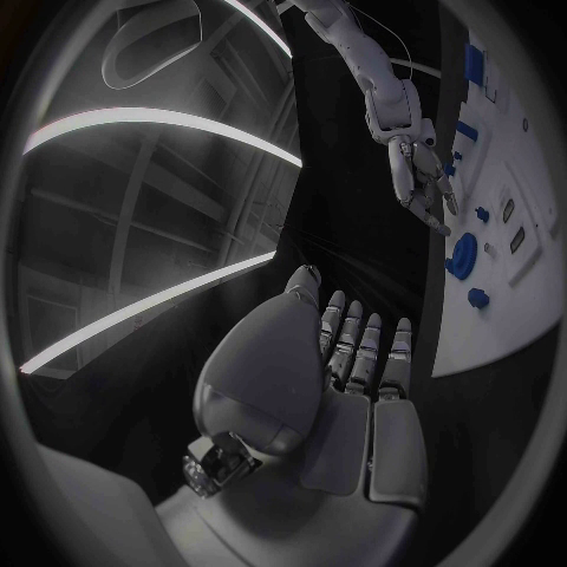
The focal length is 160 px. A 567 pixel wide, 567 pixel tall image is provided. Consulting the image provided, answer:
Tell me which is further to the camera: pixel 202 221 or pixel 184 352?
pixel 202 221

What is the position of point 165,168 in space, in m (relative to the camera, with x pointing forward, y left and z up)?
(1.477, 1.485, 1.146)

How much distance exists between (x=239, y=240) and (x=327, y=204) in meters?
1.728

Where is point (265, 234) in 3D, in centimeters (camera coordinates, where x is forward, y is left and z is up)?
(326.9, 43.5, 82.1)

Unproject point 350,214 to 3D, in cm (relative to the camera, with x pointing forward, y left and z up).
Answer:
(118.9, -50.8, 44.5)

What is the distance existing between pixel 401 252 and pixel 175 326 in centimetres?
139.4

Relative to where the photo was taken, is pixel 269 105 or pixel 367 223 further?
pixel 269 105

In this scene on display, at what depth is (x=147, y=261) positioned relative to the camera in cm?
165.6

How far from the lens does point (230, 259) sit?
2663 millimetres

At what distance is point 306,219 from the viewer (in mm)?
1421

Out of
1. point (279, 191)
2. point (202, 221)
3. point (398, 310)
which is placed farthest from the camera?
point (279, 191)

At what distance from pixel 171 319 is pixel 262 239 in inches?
105.83

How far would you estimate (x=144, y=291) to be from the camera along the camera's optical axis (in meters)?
1.723

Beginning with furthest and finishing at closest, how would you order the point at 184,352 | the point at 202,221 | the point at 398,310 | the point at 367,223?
the point at 202,221 → the point at 367,223 → the point at 398,310 → the point at 184,352

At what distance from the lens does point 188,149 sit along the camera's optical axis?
5.357 ft

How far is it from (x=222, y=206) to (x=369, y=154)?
7.227ft

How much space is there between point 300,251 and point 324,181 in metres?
0.590

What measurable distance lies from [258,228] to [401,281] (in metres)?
2.623

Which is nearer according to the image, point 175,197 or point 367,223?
point 367,223

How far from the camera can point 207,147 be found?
6.038 feet

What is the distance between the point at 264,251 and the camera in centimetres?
334.9

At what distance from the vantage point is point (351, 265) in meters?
1.110

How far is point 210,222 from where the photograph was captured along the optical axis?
229.8 cm
